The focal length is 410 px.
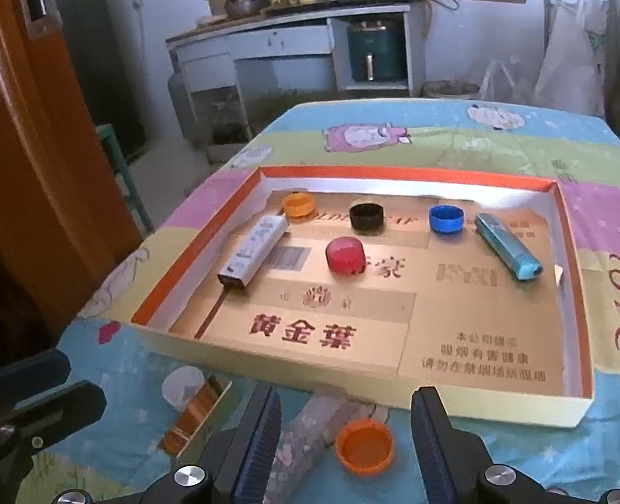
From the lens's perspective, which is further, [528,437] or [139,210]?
[139,210]

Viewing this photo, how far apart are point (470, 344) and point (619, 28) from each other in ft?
5.242

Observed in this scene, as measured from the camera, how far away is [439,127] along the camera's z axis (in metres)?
0.522

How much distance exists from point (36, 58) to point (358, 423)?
0.381 metres

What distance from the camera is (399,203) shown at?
14.83 inches

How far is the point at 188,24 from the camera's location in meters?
2.249

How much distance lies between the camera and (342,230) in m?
0.356

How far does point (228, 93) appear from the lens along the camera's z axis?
2.006 meters

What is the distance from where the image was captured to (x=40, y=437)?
0.121 m

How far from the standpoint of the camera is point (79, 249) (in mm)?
352

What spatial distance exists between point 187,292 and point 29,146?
0.196 meters

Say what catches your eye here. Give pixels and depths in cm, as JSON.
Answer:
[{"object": "orange cap", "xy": [365, 446], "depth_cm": 19.5}, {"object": "shallow cardboard tray", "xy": [575, 301], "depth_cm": 22.1}]

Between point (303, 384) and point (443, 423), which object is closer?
point (443, 423)

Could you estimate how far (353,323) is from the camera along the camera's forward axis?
0.893 ft

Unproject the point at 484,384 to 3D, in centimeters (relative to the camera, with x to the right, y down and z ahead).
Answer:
(10.1, 7.6, 21.5)

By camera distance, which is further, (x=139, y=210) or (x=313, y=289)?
(x=139, y=210)

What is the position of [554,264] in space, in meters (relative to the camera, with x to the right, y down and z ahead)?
(0.184, 0.006, 0.270)

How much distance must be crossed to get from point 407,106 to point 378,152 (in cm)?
18.3
